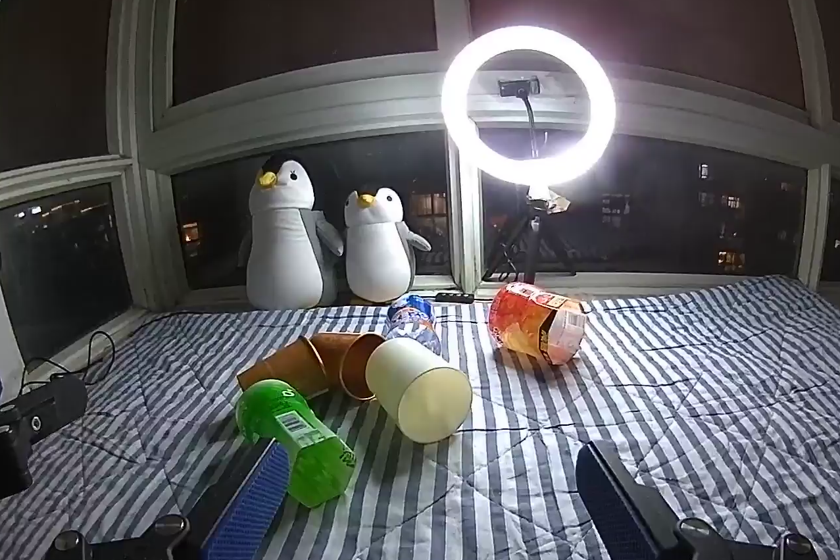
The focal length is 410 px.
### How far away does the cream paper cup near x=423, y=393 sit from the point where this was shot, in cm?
33.8 cm.

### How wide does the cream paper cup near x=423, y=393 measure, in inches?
2.6 in.

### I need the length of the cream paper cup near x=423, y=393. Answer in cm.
10.8 cm.

